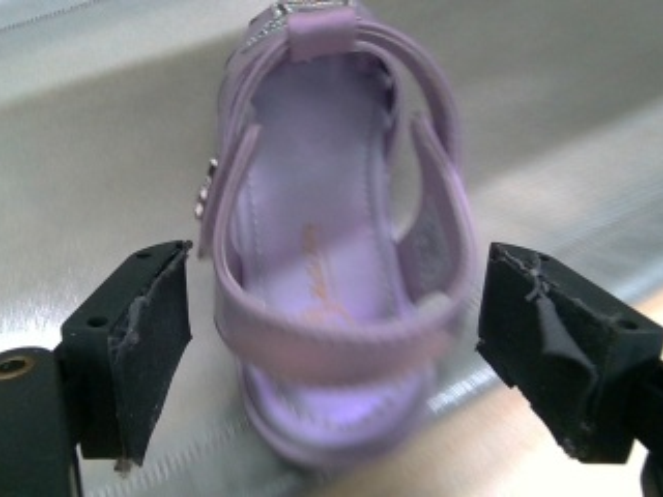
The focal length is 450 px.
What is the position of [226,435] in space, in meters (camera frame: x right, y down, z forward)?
(-0.031, 0.055, 0.129)

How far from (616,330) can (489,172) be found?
11.7 centimetres

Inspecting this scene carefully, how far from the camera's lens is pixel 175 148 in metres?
0.182

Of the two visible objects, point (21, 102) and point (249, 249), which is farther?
point (21, 102)

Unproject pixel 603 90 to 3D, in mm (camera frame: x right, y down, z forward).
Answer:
(118, -69, 204)

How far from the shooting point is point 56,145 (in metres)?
0.182

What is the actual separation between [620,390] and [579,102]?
0.164 metres

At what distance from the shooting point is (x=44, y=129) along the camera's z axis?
186 millimetres

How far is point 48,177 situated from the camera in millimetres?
174

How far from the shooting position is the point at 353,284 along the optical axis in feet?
0.464

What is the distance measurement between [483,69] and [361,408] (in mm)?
160

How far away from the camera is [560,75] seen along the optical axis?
208 millimetres

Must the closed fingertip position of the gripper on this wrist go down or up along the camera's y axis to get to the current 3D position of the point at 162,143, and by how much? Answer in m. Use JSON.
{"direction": "up", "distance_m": 0.051}

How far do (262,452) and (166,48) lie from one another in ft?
0.615

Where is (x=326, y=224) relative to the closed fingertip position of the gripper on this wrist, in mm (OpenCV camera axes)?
(-3, -15, 35)

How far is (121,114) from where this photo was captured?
191 mm

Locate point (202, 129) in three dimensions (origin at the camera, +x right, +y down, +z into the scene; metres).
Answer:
(-0.055, -0.051, 0.187)

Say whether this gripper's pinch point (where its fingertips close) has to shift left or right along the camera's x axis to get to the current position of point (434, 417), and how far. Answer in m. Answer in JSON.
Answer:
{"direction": "right", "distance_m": 0.030}

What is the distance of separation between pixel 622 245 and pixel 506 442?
0.081m

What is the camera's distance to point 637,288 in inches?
6.32

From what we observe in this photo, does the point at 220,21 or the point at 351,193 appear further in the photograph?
the point at 220,21

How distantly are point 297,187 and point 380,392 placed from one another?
0.070 m

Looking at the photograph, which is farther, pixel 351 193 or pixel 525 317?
pixel 351 193

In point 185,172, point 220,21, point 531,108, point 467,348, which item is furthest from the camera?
point 220,21

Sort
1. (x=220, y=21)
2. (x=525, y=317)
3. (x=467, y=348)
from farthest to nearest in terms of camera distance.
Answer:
(x=220, y=21)
(x=467, y=348)
(x=525, y=317)

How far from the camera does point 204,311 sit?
14.1 centimetres

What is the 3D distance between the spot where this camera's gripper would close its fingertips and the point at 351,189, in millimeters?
46
